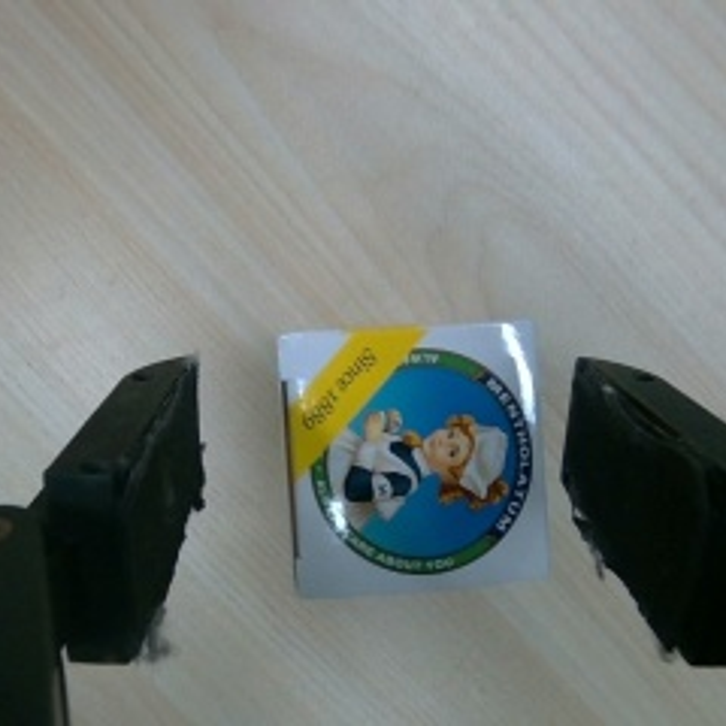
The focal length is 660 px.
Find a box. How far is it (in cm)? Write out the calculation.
Location: (409, 400)
Opposite edges: (405, 328), (422, 588)
Apparent size = √((422 − 405)² + (588 − 328)²) = 261 px
Real size ≈ 6.7 cm
Depth = focal length × real size / apparent size = 660 × 6.7 / 261 = 16.9 cm
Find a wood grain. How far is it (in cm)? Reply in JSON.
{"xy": [119, 186], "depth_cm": 17.0}
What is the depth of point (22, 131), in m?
0.17
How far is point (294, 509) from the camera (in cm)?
17.0
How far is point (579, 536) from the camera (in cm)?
17.8
